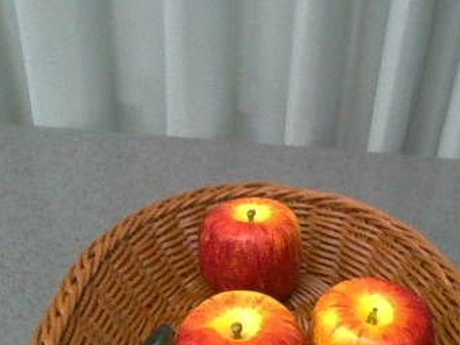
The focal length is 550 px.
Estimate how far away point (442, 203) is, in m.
0.55
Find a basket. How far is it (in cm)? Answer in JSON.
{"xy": [136, 281], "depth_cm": 36.2}
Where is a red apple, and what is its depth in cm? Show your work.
Location: (248, 235)
Edge pixels: (199, 239), (300, 252)
Size in pixels = sqrt((300 - 199)^2 + (252 - 239)^2) = 102 px
Real size: about 6.5 cm
Depth = focal length * real size / size in pixels = 550 * 6.5 / 102 = 35.0 cm
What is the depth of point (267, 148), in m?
0.64
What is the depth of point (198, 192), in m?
0.41
